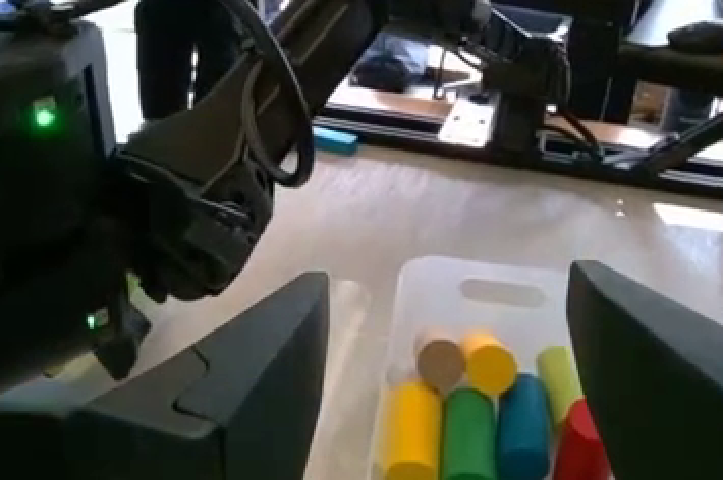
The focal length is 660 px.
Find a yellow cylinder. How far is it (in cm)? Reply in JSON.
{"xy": [414, 415], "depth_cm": 37.9}
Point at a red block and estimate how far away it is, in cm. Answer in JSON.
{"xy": [583, 470], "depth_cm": 34.2}
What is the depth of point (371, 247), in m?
0.590
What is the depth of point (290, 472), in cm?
8.0
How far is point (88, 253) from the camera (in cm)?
25.1
